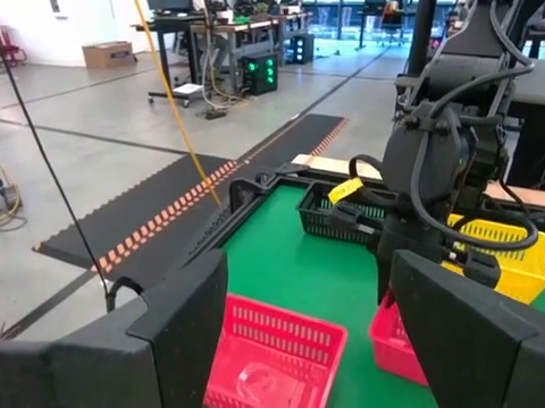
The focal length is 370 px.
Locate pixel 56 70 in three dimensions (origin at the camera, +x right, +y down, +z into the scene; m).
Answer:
(-3.563, -2.197, 6.058)

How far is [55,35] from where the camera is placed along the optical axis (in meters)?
5.924

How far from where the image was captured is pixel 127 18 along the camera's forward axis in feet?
18.823

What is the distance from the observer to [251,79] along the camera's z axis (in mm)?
4851

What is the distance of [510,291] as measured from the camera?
0.472 meters

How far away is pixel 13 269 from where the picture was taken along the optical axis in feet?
6.407

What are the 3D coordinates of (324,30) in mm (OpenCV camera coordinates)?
(831, -2811, 5913)

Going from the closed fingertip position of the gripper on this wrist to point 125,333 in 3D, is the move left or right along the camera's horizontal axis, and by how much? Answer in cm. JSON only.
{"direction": "left", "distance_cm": 3.6}

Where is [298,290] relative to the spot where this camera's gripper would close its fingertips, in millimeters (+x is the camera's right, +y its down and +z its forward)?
(24, 101, 403)

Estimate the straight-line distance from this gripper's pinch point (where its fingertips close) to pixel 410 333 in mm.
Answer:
32

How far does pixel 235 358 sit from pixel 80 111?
4769 mm

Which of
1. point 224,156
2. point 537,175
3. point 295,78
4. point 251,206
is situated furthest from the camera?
point 295,78

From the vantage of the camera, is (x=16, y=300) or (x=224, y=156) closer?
(x=16, y=300)

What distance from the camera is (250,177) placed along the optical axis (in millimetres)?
2807

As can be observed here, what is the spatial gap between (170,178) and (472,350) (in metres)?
2.895

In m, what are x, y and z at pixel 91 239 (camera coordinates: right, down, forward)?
(-1.065, 0.210, 2.161)

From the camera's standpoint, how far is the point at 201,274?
87mm

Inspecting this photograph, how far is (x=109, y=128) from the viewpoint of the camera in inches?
152.51

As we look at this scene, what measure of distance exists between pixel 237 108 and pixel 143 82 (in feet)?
6.398

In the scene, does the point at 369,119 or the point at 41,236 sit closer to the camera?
the point at 41,236

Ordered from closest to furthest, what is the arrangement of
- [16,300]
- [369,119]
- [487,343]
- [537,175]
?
[487,343] < [537,175] < [16,300] < [369,119]

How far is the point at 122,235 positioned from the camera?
2184 millimetres

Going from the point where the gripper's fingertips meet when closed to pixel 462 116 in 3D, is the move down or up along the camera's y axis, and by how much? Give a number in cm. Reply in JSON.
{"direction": "up", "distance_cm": 9.4}

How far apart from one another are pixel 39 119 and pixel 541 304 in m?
4.896

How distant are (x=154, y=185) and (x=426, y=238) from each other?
2609 millimetres

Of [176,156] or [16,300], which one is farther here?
[176,156]

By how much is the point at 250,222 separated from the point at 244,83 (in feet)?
14.974
